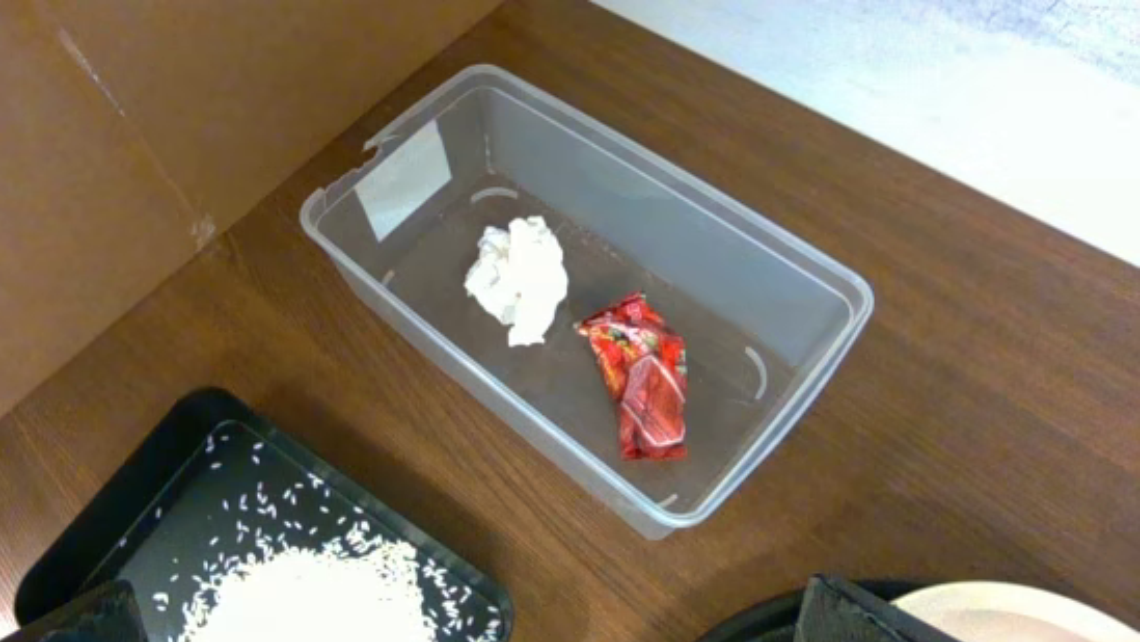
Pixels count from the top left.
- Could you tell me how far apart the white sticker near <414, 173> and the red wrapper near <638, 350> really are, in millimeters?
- approximately 211 mm
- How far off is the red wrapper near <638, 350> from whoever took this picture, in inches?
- approximately 17.7 in
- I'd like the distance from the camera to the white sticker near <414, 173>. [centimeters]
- approximately 50.1 cm
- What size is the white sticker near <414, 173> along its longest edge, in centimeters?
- approximately 8.0 cm
